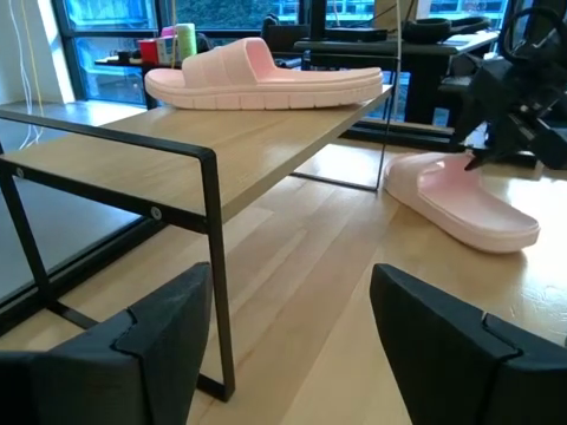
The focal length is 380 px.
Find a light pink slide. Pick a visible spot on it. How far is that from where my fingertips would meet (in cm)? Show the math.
Where the fingertips would meet: at (295, 282), depth: about 11.0 cm
Light pink slide: at (464, 203), depth: about 45.7 cm
Ahead = object depth - fingertip depth = 45.7 - 11.0 = 34.7 cm
Right of the fingertips: about 23.6 cm
Down from the fingertips: about -3.4 cm
Distance = sqrt(ahead^2 + right^2 + down^2) = sqrt(34.7^2 + 23.6^2 + (-3.4)^2) = 42.1 cm
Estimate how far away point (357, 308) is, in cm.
33.4
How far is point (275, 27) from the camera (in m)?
1.894
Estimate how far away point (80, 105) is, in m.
4.381
